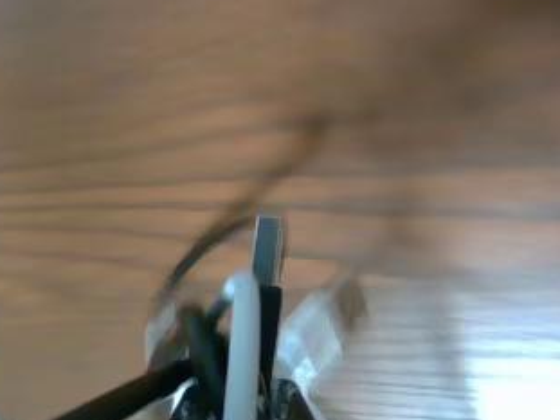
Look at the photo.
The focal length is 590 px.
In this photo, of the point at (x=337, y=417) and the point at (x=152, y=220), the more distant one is the point at (x=152, y=220).
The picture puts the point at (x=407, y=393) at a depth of 201 millimetres.
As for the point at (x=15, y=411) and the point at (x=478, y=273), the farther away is the point at (x=15, y=411).
